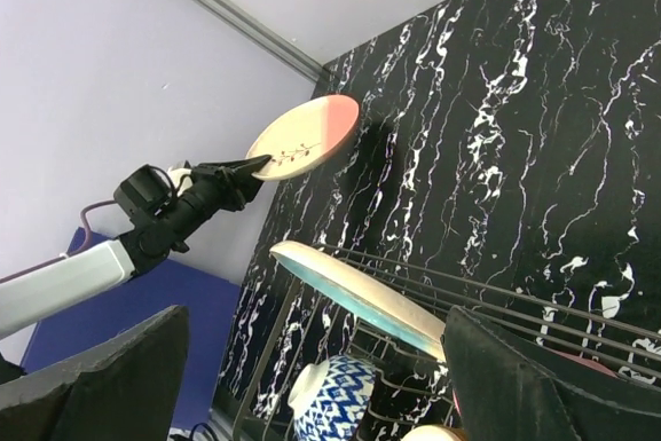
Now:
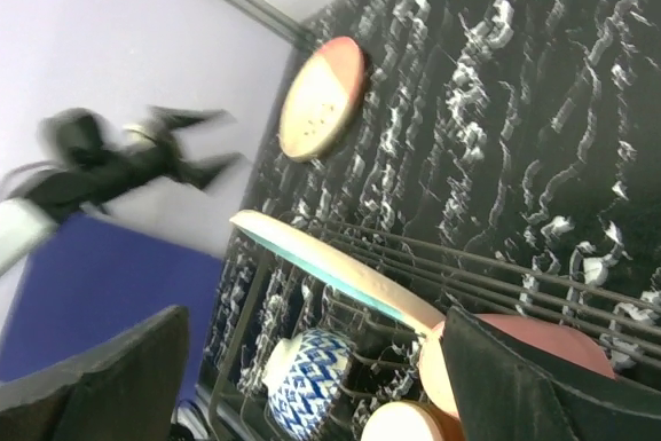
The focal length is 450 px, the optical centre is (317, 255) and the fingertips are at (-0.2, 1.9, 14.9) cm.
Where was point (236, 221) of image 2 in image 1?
[274, 249]
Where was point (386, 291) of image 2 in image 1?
[413, 316]
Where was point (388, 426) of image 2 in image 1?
out of view
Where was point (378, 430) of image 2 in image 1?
out of view
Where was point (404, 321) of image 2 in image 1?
[427, 348]
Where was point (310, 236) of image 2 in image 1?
[339, 262]
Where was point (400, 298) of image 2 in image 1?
[426, 322]
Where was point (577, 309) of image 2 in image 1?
[597, 342]
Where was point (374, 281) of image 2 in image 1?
[401, 306]
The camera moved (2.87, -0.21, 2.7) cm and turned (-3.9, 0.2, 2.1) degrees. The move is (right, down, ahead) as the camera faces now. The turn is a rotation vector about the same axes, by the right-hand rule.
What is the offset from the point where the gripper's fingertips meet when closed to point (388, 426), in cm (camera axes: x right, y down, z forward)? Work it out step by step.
In image 1: out of view, so can't triangulate
Depth ≈ 29.8 cm
Right of the camera = (x − centre x) × depth ÷ focal length = (388 − 317) × 29.8 ÷ 450 = 4.7 cm
Down from the camera = (y − centre y) × depth ÷ focal length = (426 − 255) × 29.8 ÷ 450 = 11.3 cm
Offset = (right, down, depth) − fingertips = (4.7, 11.3, 29.8) − (-0.2, 1.9, 14.9) = (4.9, 9.4, 14.9) cm
Would the fingertips close on that exact spot? no
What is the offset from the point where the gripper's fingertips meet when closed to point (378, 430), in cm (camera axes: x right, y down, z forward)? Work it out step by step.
In image 1: out of view, so can't triangulate
Depth ≈ 30.4 cm
Right of the camera = (x − centre x) × depth ÷ focal length = (378 − 317) × 30.4 ÷ 450 = 4.1 cm
Down from the camera = (y − centre y) × depth ÷ focal length = (430 − 255) × 30.4 ÷ 450 = 11.8 cm
Offset = (right, down, depth) − fingertips = (4.1, 11.8, 30.4) − (-0.2, 1.9, 14.9) = (4.3, 9.9, 15.5) cm
Would the fingertips close on that exact spot? no
